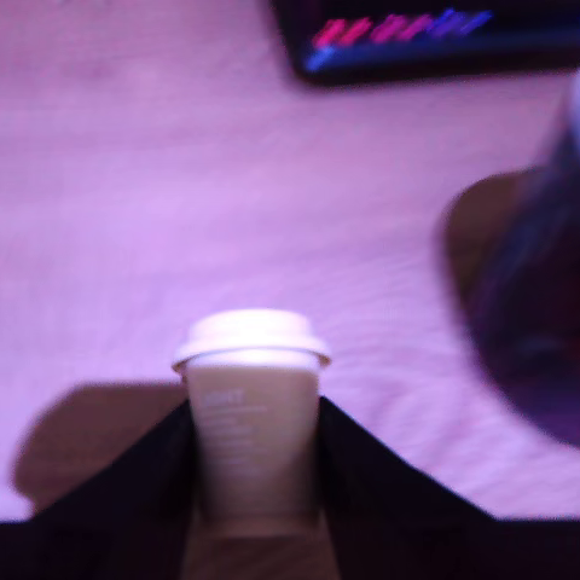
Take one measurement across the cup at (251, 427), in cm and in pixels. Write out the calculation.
Physical size ≈ 4.3 cm
Opposite edges: (251, 309), (251, 537)
Apparent size = 537 - 309 = 228 px
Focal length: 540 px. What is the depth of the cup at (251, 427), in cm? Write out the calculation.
Distance = focal length * physical size / apparent size = 540 * 4.3 / 228 = 10.2 cm
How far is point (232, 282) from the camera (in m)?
0.175
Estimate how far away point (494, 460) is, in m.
0.148
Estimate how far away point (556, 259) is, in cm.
11.7
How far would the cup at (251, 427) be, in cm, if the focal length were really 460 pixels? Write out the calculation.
Distance = focal length * physical size / apparent size = 460 * 4.3 / 228 = 8.7 cm
